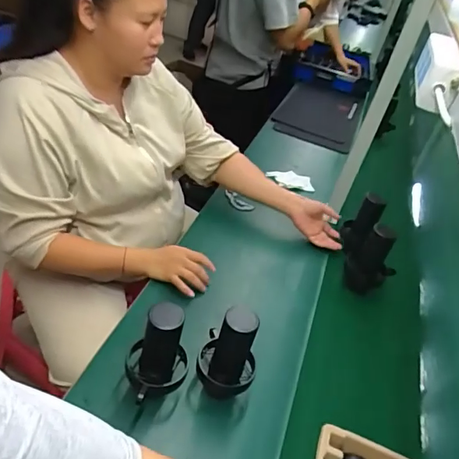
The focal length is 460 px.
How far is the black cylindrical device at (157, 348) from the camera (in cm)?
71.1
